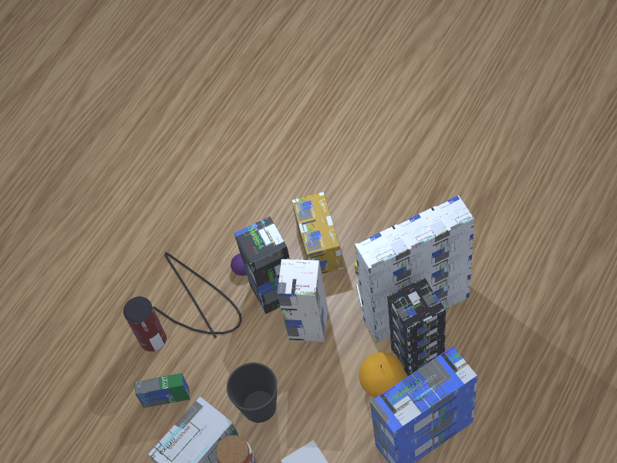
The camera sees the box located at <425, 408> at a depth of 5.8 ft.
The direct distance between the point at <423, 370> and the box located at <425, 408> works out to 0.2 ft.
The distance from the point at <383, 379> to the point at <50, 44> is 3.7 ft.
Of the point at <383, 379> and the point at <50, 44>, the more distant from the viewpoint is the point at <50, 44>.
The distance from the camera to the point at <357, 383> comes out to 6.6 ft.
